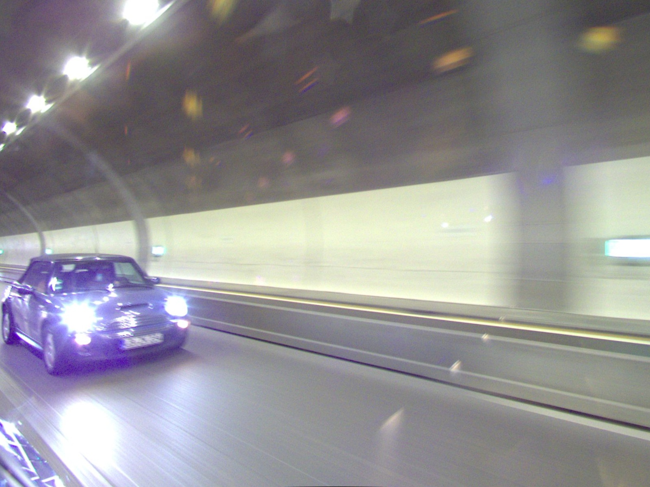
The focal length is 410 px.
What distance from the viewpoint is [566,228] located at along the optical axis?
826cm

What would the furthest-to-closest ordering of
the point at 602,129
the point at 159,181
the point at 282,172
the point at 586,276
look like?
the point at 159,181 > the point at 282,172 > the point at 586,276 > the point at 602,129

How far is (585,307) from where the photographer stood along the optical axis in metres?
7.86

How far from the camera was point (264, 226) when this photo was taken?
49.4ft

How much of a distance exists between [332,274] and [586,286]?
22.4 feet

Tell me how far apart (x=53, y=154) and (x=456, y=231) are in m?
22.0

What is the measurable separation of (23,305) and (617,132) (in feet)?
33.7

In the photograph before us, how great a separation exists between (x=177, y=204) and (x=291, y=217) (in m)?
7.43

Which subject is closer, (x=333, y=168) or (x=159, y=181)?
(x=333, y=168)

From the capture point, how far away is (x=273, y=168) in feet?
44.4

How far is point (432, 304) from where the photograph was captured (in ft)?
31.0

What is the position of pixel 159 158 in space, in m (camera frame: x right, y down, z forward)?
(-6.95, -3.46, 17.25)

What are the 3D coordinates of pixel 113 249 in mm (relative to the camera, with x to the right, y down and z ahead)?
(-12872, 342, 25174)

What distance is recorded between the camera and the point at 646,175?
7262 mm

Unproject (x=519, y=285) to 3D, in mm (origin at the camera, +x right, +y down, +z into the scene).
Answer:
(4294, 899, 8793)

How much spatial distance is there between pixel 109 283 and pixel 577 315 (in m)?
8.53

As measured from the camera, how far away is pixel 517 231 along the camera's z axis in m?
8.93

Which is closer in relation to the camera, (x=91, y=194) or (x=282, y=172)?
(x=282, y=172)

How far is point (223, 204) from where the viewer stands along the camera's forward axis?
1645 cm

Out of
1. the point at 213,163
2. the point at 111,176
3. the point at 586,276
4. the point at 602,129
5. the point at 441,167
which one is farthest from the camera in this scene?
the point at 111,176

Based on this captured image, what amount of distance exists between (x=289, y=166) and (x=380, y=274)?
456cm

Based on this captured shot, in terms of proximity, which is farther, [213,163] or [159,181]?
[159,181]

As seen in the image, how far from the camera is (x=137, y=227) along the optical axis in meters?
22.5
